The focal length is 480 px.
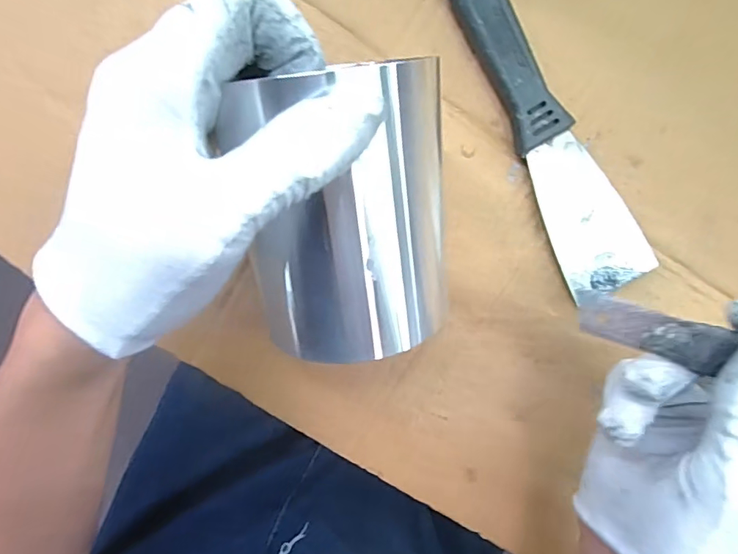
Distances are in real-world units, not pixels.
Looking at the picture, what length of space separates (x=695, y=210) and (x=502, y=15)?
0.16 metres

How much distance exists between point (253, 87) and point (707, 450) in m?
0.22

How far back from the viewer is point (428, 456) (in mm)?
286

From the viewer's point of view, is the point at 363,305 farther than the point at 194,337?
No

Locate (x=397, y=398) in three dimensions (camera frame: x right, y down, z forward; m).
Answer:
(0.018, 0.073, 0.282)

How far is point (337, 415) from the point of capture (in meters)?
0.28

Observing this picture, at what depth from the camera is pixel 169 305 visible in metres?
0.16

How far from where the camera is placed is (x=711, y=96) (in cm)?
26.5

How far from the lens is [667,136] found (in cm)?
26.8

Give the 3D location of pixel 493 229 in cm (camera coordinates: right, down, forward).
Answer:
(7.1, -2.6, 27.3)

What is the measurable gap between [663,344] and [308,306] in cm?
14.2

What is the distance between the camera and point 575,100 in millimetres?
266

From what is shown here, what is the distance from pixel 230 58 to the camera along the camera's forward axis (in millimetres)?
148

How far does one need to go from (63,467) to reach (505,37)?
28.8cm

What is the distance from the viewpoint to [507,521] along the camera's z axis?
289mm

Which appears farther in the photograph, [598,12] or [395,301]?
[598,12]

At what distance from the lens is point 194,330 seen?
284 mm

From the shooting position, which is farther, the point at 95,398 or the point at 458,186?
the point at 458,186

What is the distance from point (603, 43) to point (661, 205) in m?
0.10

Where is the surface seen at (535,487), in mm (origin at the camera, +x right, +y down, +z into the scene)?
(102, 130, 283)

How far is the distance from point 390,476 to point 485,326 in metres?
0.11
